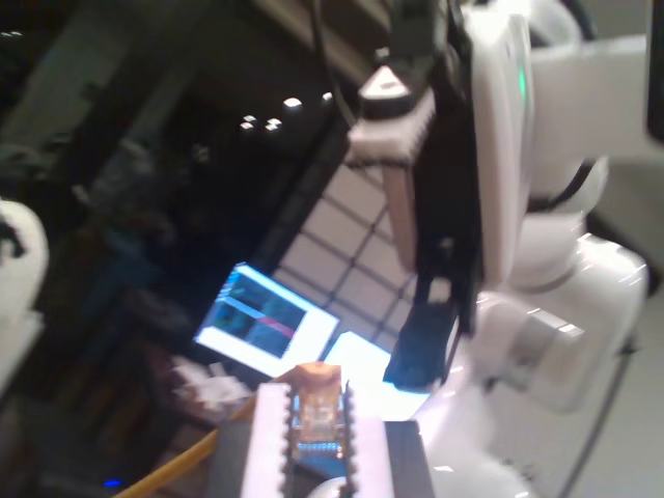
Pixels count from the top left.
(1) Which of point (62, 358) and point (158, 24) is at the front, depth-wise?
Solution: point (62, 358)
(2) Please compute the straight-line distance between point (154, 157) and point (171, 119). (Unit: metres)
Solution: 0.21
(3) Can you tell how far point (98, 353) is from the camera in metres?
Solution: 2.43
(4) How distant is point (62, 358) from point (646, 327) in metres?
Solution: 2.94
